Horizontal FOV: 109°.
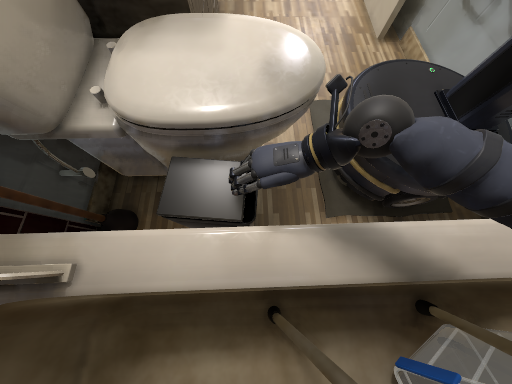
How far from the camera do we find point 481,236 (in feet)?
1.172

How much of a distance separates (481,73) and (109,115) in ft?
3.193

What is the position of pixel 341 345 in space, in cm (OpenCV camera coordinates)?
(25.0, 45.0, 53.8)

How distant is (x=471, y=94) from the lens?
1.741ft

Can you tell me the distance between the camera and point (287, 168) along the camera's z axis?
0.916 ft

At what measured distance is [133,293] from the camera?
32.5 cm

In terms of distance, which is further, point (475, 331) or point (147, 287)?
point (475, 331)

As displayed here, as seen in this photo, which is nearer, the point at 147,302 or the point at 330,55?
the point at 147,302

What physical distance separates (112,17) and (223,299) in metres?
0.920

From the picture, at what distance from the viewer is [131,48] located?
1.407ft

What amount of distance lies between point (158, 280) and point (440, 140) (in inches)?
17.00

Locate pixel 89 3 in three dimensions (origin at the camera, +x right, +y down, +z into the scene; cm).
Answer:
(-47.2, -53.4, 52.0)

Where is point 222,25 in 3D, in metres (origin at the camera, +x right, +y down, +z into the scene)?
(-0.084, -0.420, 0.463)

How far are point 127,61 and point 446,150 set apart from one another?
0.588 metres

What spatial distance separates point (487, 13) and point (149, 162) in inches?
55.56

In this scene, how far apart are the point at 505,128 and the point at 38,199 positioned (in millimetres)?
1318

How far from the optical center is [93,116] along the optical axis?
0.418 metres

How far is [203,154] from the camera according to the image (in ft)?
1.739

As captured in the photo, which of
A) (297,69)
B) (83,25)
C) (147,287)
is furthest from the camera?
(83,25)

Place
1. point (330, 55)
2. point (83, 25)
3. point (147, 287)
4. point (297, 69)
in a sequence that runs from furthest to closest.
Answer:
point (330, 55) > point (83, 25) > point (297, 69) > point (147, 287)

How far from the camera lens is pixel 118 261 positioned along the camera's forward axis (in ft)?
1.088

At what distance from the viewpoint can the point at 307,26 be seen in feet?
3.800
